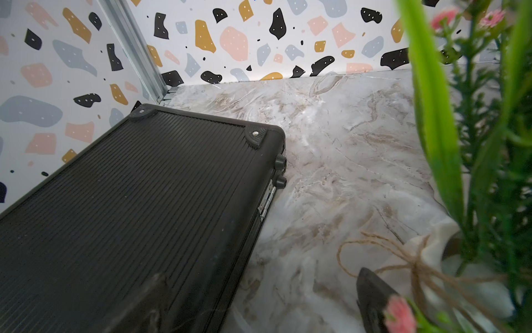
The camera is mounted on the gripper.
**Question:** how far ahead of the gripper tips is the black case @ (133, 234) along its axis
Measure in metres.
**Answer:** Estimated 0.040 m.

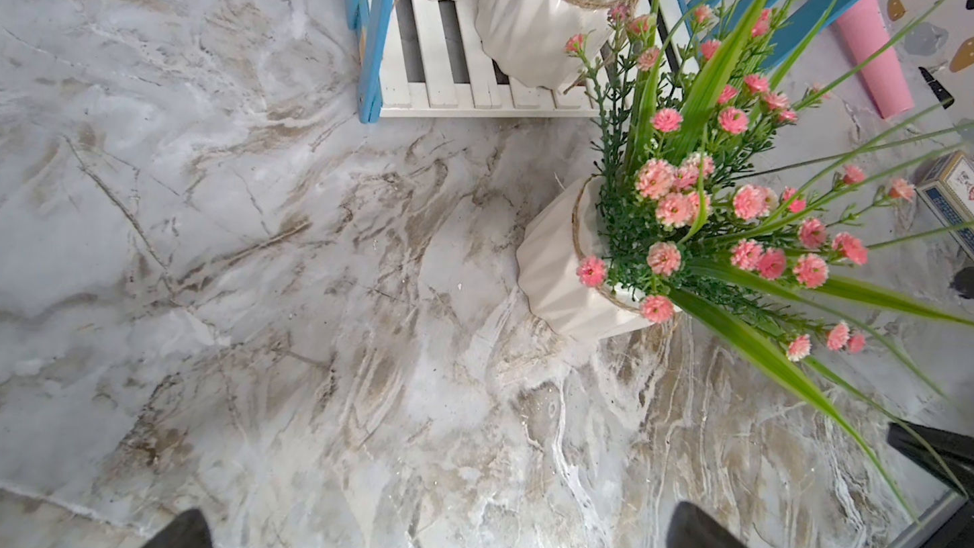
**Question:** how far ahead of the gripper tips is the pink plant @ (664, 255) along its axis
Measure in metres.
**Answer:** Estimated 0.121 m.

